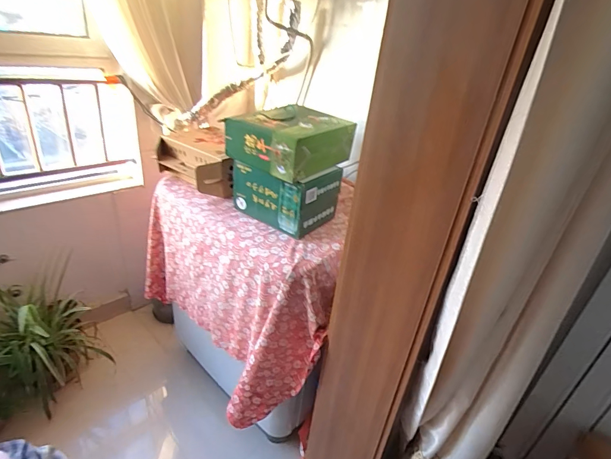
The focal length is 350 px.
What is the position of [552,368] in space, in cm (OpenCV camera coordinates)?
(70.9, 40.0, 101.6)

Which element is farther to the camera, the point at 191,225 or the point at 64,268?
the point at 64,268

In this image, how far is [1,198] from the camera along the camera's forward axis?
1344 millimetres

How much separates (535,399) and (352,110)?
1330 millimetres

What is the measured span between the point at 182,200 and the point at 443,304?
0.89 meters

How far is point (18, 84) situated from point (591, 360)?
6.443 feet

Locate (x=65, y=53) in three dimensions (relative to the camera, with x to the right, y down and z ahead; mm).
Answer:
(-885, -650, 1305)

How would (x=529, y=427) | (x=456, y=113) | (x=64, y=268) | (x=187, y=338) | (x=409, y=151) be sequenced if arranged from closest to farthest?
1. (x=456, y=113)
2. (x=409, y=151)
3. (x=529, y=427)
4. (x=64, y=268)
5. (x=187, y=338)

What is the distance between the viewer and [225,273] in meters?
1.10

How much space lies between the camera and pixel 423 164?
67.0 cm

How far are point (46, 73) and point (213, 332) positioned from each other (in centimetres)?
111.8

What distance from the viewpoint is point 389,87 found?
67.3 centimetres

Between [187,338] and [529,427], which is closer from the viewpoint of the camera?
[529,427]

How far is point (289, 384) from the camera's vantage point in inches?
43.61

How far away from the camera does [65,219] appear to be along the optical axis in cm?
148.2

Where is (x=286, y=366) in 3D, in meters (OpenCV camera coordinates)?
(-0.059, 0.415, 1.072)

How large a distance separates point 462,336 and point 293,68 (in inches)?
44.64

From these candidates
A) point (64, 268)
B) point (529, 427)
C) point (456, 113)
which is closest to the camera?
point (456, 113)

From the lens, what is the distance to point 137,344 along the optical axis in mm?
1805

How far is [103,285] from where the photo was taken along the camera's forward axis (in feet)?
5.36

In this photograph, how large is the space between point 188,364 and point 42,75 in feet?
4.53

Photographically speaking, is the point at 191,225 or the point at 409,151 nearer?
the point at 409,151

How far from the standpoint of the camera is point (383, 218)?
29.37 inches
